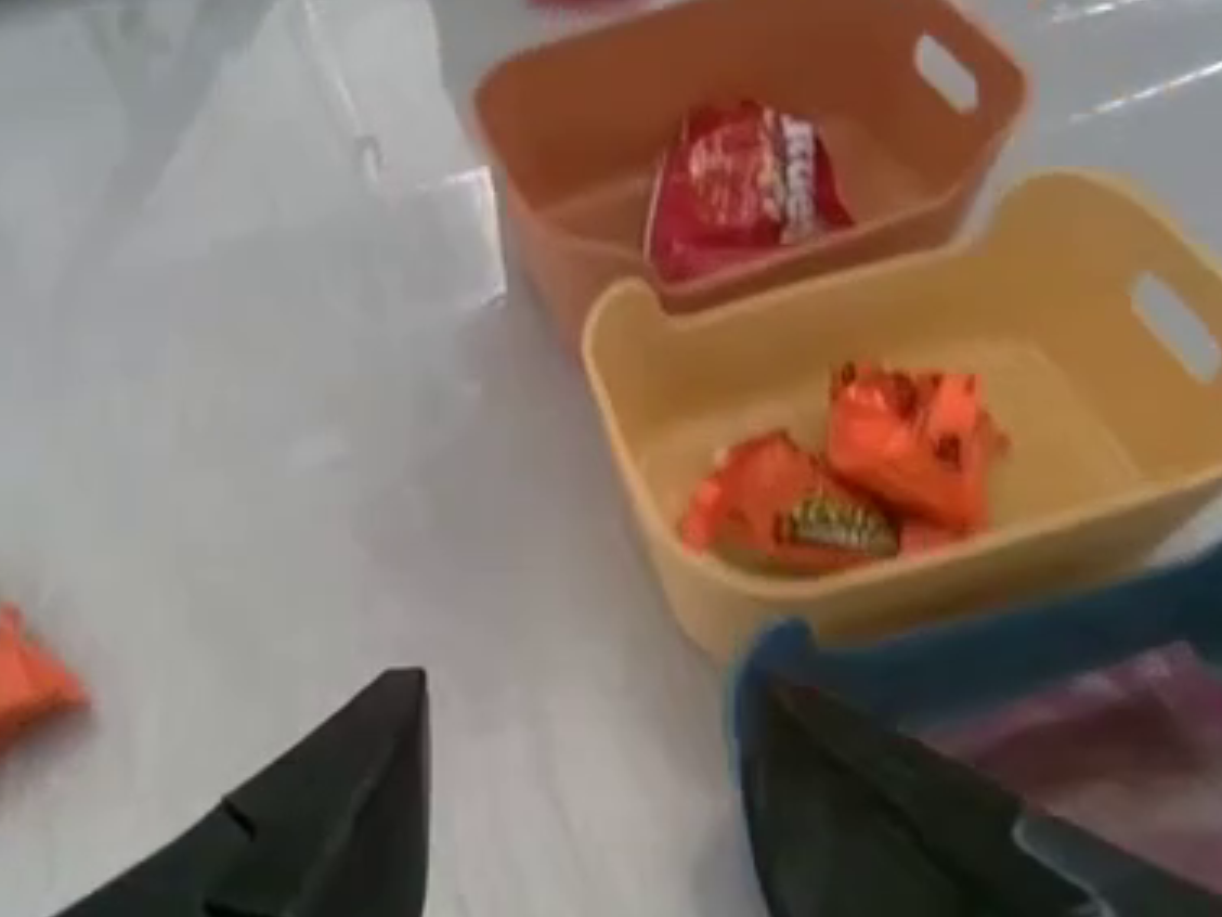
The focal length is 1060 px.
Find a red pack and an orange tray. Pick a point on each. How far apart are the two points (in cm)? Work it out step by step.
Red pack: pixel (749, 186), depth ≈ 34.4 cm
Orange tray: pixel (1139, 427), depth ≈ 28.4 cm
Offset in the image plane ≈ 12.5 cm
Depth offset = 34.4 − 28.4 = 6.0 cm
Total distance = √(offset in the image plane² + depth offset²) = √(12.5² + 6.0²) = 13.9 cm
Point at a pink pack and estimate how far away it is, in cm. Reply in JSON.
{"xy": [1139, 749], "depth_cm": 24.0}
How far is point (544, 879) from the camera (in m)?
0.254
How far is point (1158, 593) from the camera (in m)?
0.243
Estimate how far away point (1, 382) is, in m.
0.369
